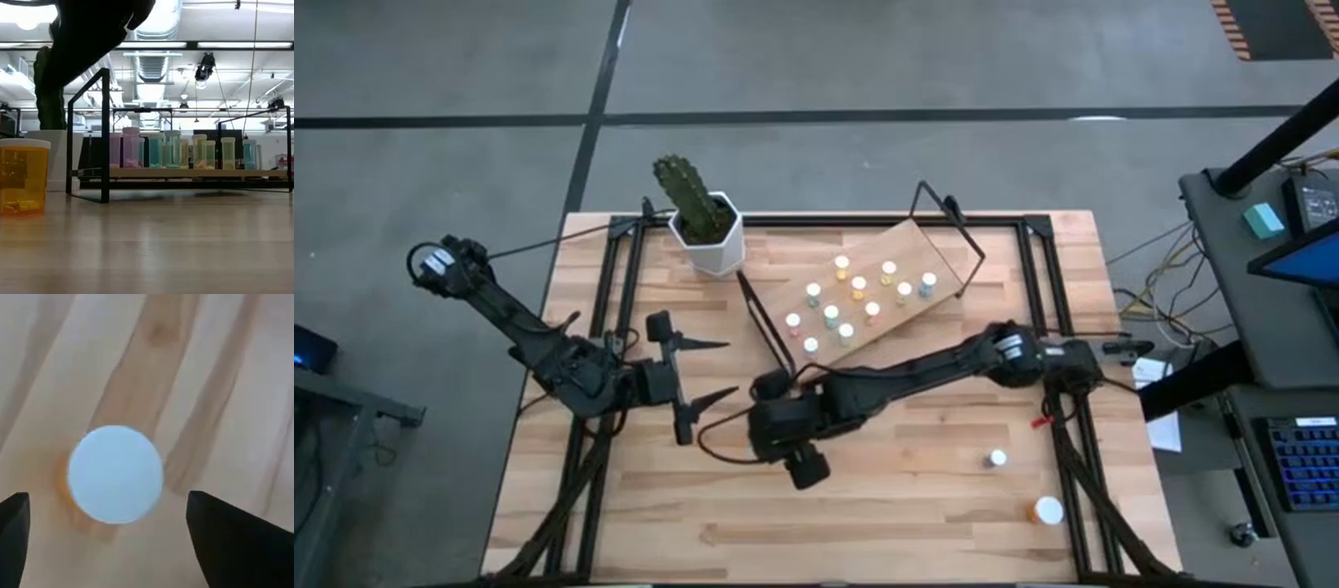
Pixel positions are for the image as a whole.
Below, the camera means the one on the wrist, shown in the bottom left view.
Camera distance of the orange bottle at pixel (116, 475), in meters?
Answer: It's roughly 0.147 m from the lens.
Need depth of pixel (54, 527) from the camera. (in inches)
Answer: The depth is 7.7 in.
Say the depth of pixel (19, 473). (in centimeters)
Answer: It's about 19.2 cm away.
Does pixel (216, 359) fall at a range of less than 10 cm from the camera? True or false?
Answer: False.
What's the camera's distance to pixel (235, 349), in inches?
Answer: Roughly 10.6 in from the viewpoint.
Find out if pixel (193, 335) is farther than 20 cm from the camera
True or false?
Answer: True.
